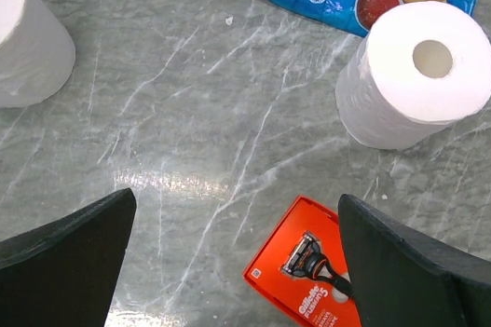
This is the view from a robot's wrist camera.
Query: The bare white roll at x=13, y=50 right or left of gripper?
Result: Left
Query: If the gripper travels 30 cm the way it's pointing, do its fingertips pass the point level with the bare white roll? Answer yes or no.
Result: Yes
